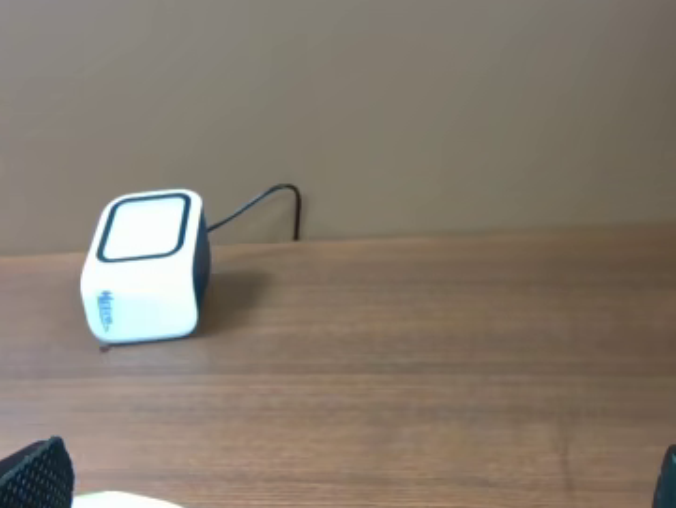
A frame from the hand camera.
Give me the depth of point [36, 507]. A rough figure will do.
Approximately 3 inches
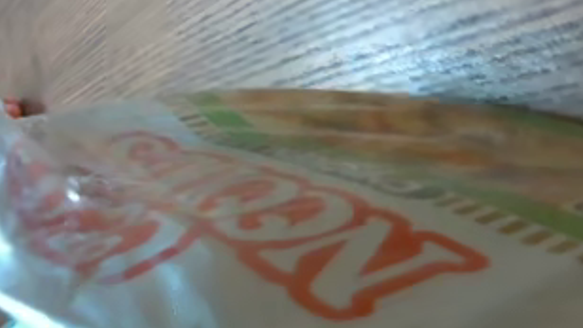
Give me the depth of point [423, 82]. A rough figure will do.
Approximately 5 inches
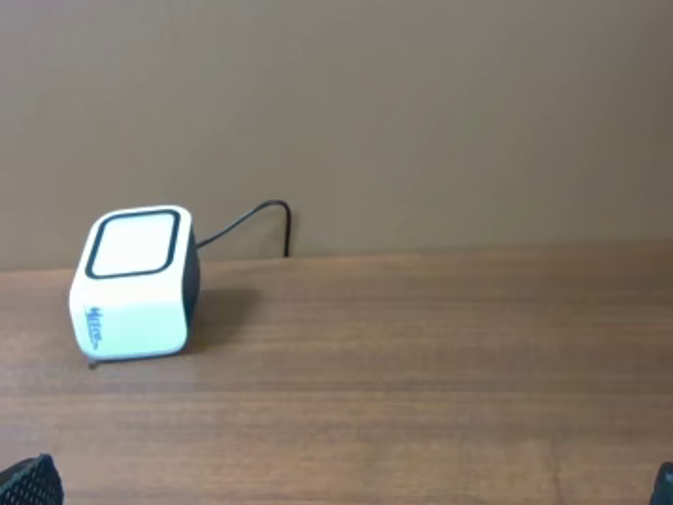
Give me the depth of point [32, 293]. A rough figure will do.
Approximately 25 inches
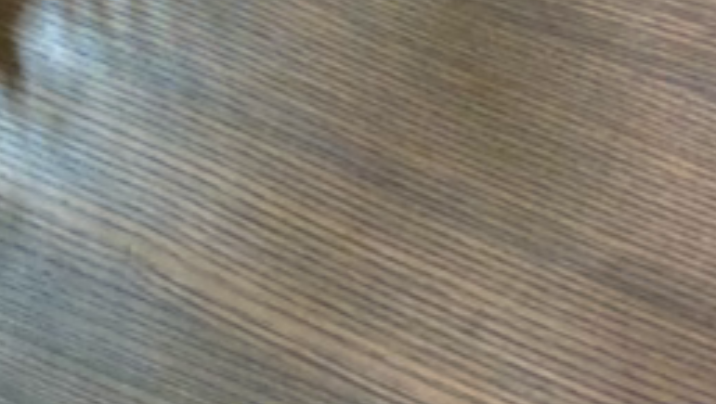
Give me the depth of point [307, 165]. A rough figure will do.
Approximately 9 inches
